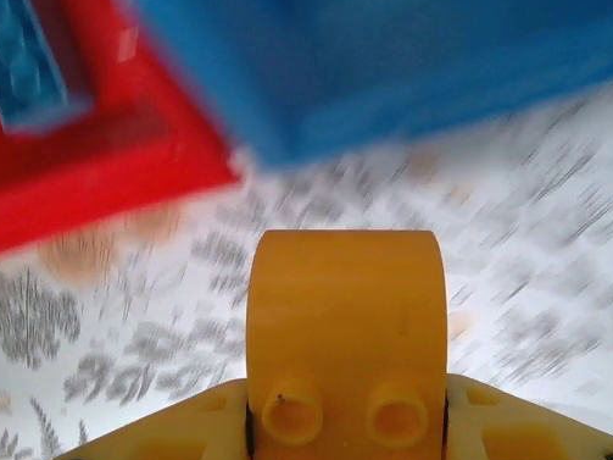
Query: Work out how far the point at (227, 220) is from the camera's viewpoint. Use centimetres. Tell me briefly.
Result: The depth of the point at (227, 220) is 20.9cm.
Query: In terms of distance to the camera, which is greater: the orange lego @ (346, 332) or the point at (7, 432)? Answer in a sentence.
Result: Between the orange lego @ (346, 332) and the point at (7, 432), the greater distance from the camera belongs to the point at (7, 432).
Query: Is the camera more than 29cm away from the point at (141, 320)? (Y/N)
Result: N.
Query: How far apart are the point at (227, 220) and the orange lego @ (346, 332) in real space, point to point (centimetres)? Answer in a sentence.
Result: The direct distance between the point at (227, 220) and the orange lego @ (346, 332) works out to 14.1cm.
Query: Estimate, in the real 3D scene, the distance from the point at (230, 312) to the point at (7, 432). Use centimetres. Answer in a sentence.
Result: The segment joining the point at (230, 312) and the point at (7, 432) has a length of 13.6cm.
